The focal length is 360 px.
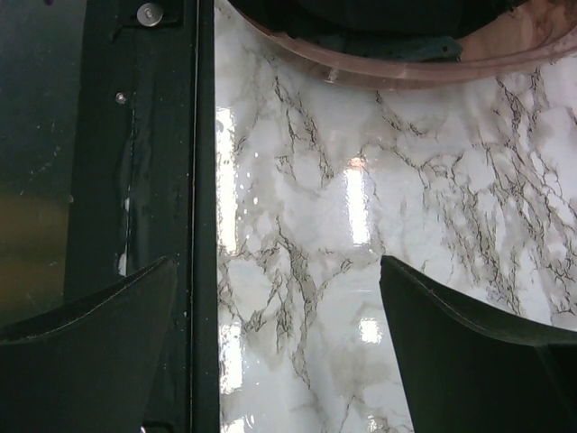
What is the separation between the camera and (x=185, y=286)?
1.116 ft

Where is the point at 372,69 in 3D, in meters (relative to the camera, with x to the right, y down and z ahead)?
(0.062, -0.113, 0.266)

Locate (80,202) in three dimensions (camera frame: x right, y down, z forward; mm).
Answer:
(-214, -16, 358)

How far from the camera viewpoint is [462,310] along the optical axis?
86 mm

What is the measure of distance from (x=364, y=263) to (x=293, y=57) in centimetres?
23.0

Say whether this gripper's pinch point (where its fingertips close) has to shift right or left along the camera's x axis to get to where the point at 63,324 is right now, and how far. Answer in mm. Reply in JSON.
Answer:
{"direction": "left", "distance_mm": 46}

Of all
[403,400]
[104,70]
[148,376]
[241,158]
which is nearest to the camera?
[148,376]

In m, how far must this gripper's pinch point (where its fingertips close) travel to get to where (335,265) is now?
0.193

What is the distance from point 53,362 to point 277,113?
0.328 m

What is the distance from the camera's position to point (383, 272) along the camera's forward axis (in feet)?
0.474

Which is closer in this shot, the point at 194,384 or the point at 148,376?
the point at 148,376

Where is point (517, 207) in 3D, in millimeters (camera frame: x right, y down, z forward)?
(217, -11, 335)

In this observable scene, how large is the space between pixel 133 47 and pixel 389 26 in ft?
0.905

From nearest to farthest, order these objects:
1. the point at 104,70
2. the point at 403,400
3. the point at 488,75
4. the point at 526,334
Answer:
the point at 526,334, the point at 488,75, the point at 403,400, the point at 104,70

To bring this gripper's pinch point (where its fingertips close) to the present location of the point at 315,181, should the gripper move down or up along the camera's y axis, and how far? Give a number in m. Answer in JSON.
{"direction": "up", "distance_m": 0.056}

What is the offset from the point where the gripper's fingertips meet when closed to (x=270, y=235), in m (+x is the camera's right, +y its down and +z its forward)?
(-0.013, -0.003, 0.194)

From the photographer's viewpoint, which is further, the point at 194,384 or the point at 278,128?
the point at 278,128

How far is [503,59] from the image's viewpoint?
26.7 cm

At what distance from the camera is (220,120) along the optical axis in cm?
36.9

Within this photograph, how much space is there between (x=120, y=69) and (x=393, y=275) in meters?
0.386

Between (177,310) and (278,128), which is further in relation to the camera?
(278,128)

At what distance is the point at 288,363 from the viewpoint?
321mm

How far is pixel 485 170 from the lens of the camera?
0.344 metres

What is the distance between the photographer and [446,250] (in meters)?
0.332

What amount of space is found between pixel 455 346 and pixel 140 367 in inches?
3.68

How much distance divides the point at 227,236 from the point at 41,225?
0.193 metres

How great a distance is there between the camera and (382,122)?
0.359 m
